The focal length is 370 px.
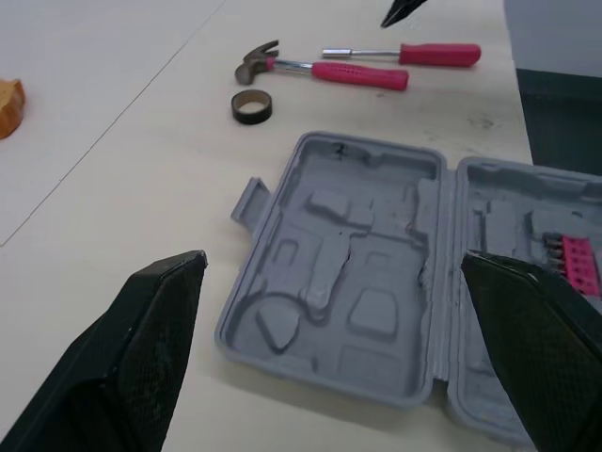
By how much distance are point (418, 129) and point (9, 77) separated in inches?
19.29

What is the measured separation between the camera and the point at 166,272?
0.254 ft

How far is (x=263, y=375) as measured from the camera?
0.210 meters

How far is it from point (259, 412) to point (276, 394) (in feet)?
0.043

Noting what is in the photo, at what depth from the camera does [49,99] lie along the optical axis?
415 millimetres

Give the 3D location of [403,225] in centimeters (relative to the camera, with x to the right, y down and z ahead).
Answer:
(7.0, 0.0, 26.3)

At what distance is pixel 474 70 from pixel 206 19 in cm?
36.3

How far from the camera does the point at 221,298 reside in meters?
0.242

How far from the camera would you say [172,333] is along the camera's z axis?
7.6 cm

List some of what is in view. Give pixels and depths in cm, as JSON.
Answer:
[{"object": "pink-handled hammer", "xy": [321, 71], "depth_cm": 39.9}]

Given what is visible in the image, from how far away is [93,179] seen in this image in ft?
1.072

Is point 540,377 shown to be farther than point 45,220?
No

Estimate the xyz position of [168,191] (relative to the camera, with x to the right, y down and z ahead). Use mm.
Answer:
(-113, -29, 309)

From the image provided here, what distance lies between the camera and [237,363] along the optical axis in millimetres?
214

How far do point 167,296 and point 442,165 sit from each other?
0.841 ft

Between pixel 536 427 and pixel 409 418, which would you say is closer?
pixel 536 427

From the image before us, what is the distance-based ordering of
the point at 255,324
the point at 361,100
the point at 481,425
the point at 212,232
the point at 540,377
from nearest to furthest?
the point at 540,377
the point at 481,425
the point at 255,324
the point at 212,232
the point at 361,100

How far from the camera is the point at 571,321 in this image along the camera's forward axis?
0.062 m
